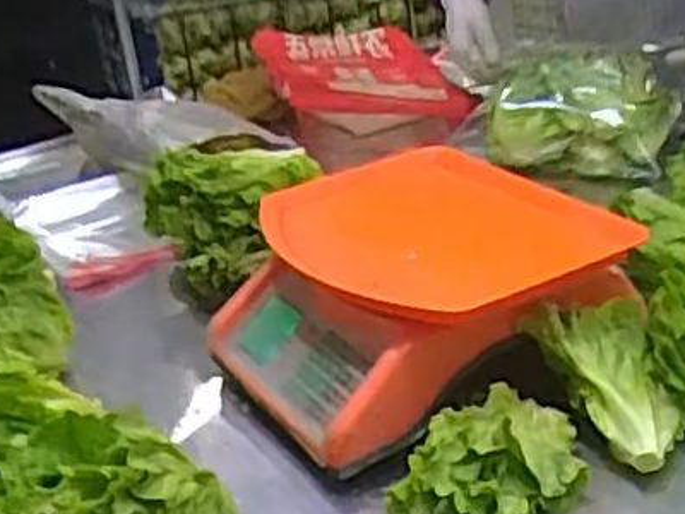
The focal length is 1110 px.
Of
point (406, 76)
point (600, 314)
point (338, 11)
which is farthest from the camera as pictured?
point (338, 11)

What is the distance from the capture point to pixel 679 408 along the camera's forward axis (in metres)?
0.794

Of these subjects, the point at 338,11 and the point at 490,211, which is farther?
the point at 338,11

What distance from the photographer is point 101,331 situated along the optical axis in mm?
1137

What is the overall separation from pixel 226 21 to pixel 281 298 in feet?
5.350

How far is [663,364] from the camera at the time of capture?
31.58 inches

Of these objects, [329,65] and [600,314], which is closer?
[600,314]

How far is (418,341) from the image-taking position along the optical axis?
0.799 meters

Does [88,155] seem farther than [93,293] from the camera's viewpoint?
Yes

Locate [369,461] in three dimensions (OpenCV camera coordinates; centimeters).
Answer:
(2.0, 15.0, 80.5)

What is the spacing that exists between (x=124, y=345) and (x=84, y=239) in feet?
0.867

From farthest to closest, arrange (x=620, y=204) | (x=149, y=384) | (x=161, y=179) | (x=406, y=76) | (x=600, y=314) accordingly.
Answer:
(x=406, y=76) > (x=161, y=179) > (x=149, y=384) > (x=620, y=204) > (x=600, y=314)

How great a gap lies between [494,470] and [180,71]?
1857mm

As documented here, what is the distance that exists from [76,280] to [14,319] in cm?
29.1

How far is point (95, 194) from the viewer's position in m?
1.444

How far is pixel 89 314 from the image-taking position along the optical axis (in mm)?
1184

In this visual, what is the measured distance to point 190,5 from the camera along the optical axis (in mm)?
2363

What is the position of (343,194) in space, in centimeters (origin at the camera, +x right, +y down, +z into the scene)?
(0.2, -5.6, 98.9)

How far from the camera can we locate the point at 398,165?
0.998m

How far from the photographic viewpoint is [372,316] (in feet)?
2.731

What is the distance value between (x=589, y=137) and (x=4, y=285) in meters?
0.674

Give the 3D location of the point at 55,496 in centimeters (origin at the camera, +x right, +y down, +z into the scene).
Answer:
(-16.8, 14.0, 66.1)

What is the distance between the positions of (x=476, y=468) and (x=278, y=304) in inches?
10.42
